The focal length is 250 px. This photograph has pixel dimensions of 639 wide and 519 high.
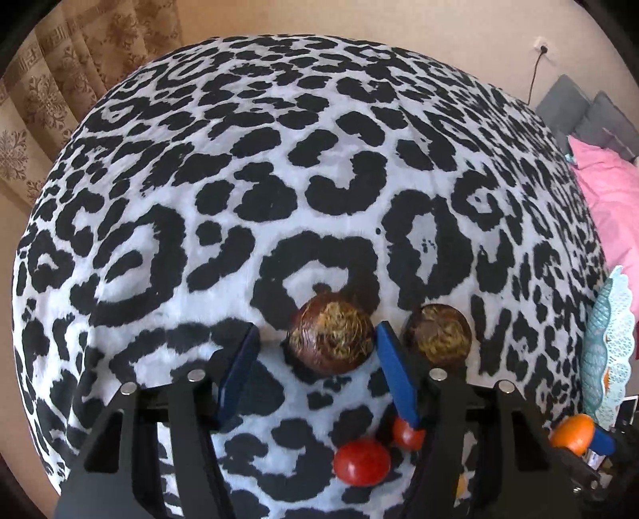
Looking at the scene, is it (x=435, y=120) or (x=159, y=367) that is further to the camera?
(x=435, y=120)

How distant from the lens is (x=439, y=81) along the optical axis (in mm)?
212

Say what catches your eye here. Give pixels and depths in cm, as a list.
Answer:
- dark brown fruit (332, 337): 10.5 cm

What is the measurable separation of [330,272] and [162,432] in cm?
13.9

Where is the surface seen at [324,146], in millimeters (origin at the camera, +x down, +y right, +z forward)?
(-79, 5, 152)

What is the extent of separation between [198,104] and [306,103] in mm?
94

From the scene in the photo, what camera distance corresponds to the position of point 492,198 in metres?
0.16

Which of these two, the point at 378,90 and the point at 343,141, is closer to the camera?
the point at 343,141

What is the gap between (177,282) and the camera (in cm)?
11.9

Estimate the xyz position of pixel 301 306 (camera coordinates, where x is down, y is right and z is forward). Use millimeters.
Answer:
(22, -8, 126)

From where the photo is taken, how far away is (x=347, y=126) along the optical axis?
161mm

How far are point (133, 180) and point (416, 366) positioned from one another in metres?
0.20

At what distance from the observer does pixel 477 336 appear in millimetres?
133

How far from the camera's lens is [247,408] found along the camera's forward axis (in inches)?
4.28

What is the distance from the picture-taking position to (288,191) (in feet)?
0.46

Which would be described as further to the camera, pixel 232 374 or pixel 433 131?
pixel 433 131

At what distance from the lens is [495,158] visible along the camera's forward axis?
18.1 centimetres
